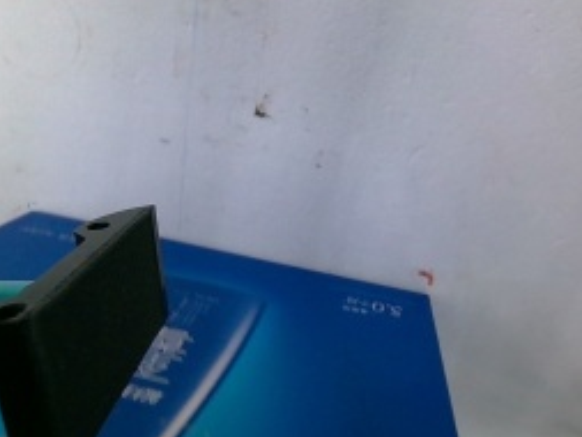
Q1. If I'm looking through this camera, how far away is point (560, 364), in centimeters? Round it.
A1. about 30 centimeters

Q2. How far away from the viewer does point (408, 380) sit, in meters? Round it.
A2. about 0.22 meters

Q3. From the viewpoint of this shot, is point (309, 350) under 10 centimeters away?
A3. no

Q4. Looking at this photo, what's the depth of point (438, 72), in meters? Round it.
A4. about 0.25 meters

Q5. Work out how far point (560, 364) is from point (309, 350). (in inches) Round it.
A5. about 7 inches

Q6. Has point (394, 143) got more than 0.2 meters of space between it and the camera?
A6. yes

